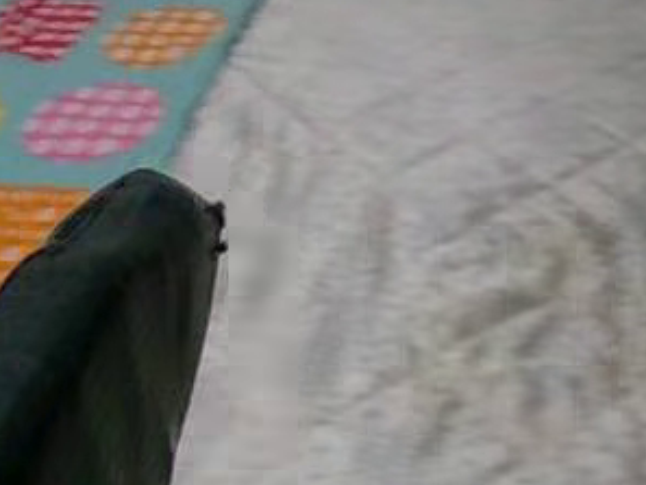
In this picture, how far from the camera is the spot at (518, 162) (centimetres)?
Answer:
That's 73.4 centimetres.
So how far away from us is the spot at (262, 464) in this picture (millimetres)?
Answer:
It's roughly 545 millimetres from the lens.
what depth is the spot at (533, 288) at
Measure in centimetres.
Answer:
62.2 centimetres, roughly.
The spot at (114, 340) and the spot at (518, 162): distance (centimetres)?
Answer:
~68.9 centimetres
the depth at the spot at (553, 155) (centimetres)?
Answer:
Somewhere near 73.7 centimetres.
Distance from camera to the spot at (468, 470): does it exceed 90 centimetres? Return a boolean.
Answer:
false
